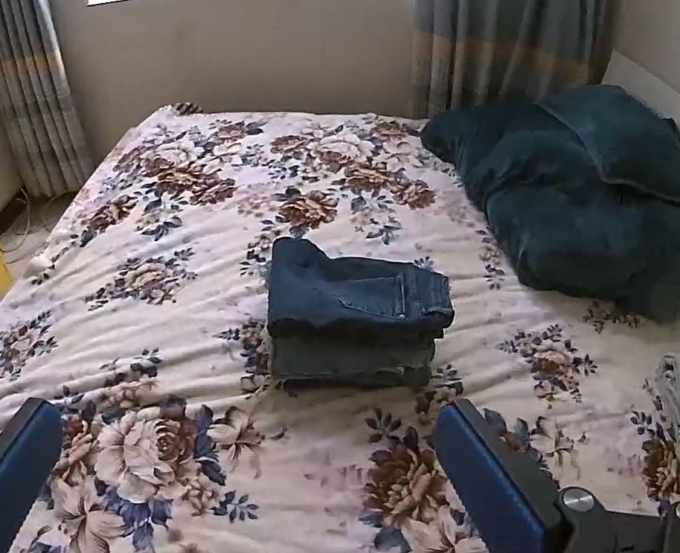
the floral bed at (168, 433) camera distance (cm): 69
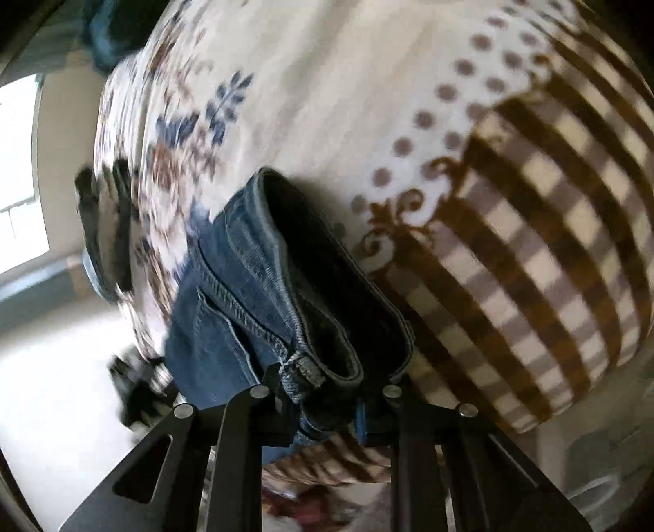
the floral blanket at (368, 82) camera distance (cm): 11
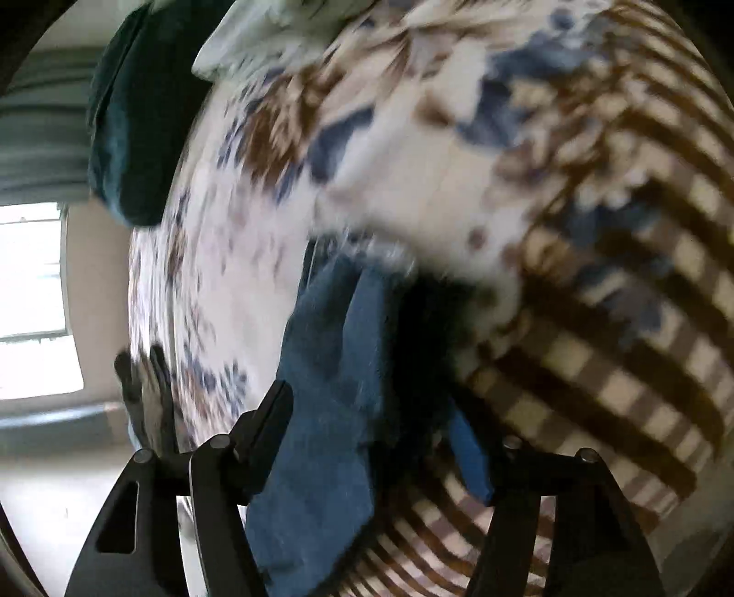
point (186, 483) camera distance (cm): 5
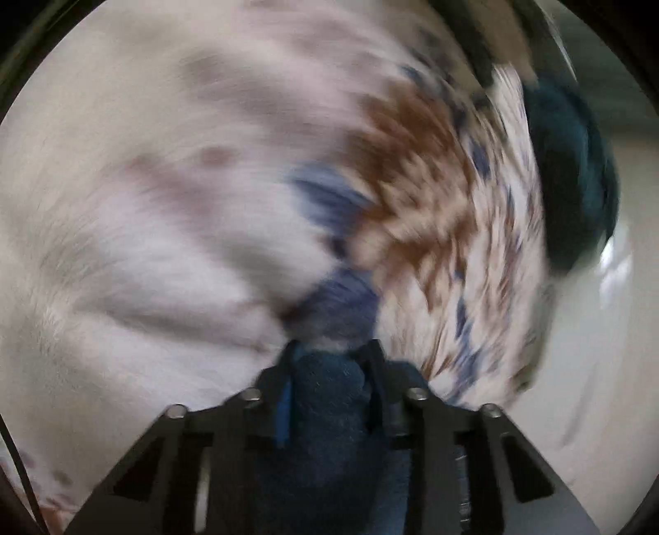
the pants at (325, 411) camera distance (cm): 9
